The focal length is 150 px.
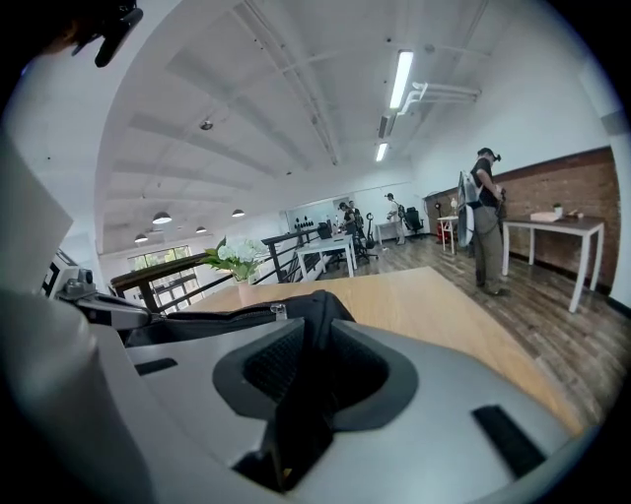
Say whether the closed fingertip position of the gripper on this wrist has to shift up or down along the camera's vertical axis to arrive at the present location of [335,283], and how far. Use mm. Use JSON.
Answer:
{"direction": "down", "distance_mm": 105}

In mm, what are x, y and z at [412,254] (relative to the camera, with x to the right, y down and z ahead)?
(2224, 151, 3112)

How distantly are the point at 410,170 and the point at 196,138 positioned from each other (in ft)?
20.94

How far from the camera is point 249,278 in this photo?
0.52 m

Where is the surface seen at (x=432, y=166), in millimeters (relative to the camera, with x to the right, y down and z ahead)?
(3134, -2213, 3137)

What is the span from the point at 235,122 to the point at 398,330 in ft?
12.90

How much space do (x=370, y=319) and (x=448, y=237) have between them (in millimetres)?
3888

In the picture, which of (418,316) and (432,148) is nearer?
(418,316)

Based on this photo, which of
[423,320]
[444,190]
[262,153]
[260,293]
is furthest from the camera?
[262,153]

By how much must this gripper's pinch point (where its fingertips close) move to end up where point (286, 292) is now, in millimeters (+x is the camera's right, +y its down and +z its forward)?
(-131, 150, 541)

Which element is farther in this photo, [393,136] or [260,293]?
[393,136]

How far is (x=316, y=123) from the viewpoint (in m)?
2.84

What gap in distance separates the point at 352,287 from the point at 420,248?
3767mm

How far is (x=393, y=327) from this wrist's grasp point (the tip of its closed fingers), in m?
0.29

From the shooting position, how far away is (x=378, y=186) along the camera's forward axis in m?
4.89

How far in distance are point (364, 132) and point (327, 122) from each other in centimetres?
118.3

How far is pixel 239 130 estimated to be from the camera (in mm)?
2575

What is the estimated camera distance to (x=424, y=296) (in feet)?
1.23

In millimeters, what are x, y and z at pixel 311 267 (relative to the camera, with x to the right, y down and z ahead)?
(-126, 405, 3087)

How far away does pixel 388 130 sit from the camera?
250.1 centimetres

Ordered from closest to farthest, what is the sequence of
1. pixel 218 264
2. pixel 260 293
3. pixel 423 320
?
pixel 423 320 → pixel 218 264 → pixel 260 293

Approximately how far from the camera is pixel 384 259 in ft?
10.69

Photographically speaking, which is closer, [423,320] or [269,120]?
[423,320]

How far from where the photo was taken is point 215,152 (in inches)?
112.56

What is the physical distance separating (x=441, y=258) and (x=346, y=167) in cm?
442.1

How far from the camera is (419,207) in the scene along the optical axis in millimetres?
4523

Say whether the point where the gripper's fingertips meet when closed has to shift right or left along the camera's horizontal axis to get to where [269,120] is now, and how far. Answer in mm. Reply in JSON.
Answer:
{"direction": "left", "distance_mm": 1023}
